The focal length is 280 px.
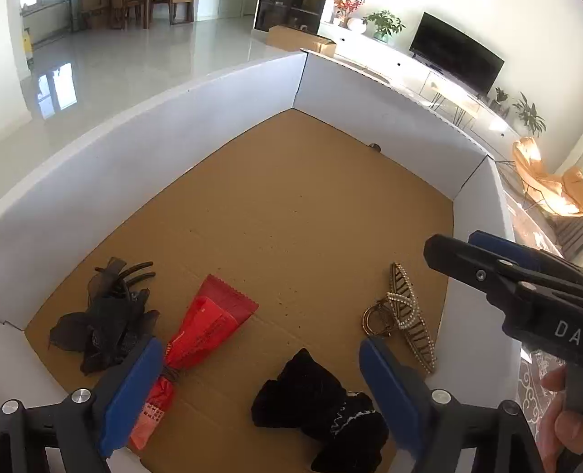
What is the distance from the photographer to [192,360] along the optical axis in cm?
15.2

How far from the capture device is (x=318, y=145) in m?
0.33

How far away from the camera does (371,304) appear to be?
217 mm

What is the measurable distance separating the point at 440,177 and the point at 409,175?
48mm

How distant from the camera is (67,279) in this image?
16.9 cm

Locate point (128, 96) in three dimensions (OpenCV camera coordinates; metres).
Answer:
(-0.962, -0.897, 1.344)

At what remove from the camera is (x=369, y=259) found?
0.795ft

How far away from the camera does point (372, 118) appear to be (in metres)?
0.34

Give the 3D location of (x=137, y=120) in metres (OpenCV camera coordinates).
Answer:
(-0.108, -0.088, 0.167)

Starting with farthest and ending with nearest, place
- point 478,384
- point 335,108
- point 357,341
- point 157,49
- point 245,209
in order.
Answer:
point 157,49 > point 335,108 > point 245,209 > point 357,341 > point 478,384

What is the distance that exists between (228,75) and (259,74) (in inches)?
2.14

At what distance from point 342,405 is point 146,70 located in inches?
90.24

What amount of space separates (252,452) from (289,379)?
57 millimetres

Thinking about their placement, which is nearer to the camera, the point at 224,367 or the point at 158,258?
the point at 224,367

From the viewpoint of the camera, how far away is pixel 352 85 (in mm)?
329

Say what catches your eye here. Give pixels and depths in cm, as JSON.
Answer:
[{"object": "white-walled cardboard box", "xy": [184, 139], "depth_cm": 23.0}]

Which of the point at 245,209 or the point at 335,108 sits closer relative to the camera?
the point at 245,209

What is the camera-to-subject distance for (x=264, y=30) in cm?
251.1
